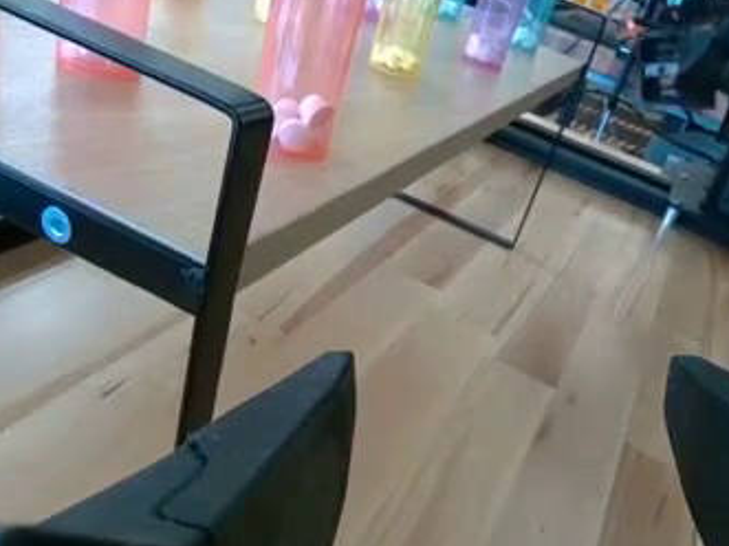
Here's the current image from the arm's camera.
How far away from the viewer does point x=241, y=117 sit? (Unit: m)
Roughly 0.124 metres from the viewpoint.
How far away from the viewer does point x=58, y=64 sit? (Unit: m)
Roughly 0.207 metres from the viewpoint.
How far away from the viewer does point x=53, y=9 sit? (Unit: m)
Roughly 0.141 metres from the viewpoint.
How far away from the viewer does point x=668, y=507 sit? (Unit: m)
Roughly 0.334 metres from the viewpoint.
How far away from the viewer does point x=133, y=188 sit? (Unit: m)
Roughly 0.158 metres from the viewpoint.
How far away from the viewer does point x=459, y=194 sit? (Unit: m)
Roughly 0.601 metres from the viewpoint.
